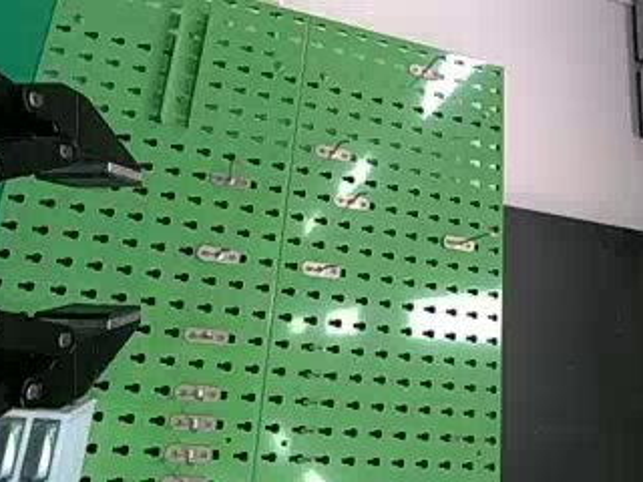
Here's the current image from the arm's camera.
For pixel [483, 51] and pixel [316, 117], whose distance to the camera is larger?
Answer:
Pixel [483, 51].
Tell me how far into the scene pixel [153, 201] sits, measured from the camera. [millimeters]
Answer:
~804 mm.
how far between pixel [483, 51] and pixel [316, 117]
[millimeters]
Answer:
~619 mm.
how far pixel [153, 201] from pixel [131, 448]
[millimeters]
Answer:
~430 mm.
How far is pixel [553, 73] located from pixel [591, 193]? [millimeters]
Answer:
~373 mm.
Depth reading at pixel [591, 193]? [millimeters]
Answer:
~1210 mm.
